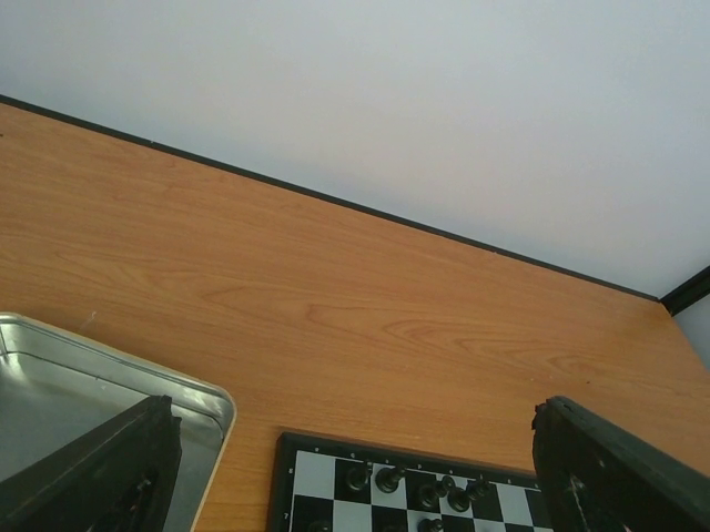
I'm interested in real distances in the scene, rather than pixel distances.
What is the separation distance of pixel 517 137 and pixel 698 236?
1.373ft

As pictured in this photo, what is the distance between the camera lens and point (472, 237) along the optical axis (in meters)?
0.72

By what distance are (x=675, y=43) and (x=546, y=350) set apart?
1.308 ft

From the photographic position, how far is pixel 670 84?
539mm

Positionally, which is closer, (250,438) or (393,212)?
(250,438)

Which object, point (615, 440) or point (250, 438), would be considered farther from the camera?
point (250, 438)

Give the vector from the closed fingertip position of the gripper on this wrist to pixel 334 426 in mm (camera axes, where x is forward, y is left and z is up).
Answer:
(295, 17, -108)

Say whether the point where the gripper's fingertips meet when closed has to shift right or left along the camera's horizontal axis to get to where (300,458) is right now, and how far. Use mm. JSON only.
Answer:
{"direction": "left", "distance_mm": 42}

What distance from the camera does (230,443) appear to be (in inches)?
13.58

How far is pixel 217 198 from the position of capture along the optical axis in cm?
52.6

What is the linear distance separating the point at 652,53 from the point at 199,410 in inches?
24.66

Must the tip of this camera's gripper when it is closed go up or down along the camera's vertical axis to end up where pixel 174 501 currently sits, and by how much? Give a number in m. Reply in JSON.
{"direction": "down", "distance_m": 0.131}

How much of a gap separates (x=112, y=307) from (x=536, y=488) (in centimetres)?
42.7

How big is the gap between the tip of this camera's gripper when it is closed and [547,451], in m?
0.04

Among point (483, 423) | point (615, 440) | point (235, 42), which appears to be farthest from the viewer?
point (235, 42)

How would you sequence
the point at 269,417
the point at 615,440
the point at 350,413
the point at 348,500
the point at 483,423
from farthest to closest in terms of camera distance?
the point at 483,423
the point at 350,413
the point at 269,417
the point at 348,500
the point at 615,440

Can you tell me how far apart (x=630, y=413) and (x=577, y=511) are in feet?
1.95

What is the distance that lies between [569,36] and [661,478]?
1.846 ft

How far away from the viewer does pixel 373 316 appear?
19.60 inches

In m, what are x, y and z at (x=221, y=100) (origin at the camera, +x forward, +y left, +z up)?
(0.537, 0.162, 0.208)

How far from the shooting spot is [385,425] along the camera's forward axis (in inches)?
16.17

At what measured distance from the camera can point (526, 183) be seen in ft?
2.11

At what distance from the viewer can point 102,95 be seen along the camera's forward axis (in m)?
0.53

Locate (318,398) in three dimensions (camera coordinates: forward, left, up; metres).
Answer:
(0.402, 0.030, -0.122)

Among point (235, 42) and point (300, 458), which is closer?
point (300, 458)

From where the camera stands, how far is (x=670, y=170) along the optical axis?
635 millimetres

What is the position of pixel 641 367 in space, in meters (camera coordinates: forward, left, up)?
(0.638, -0.431, -0.149)
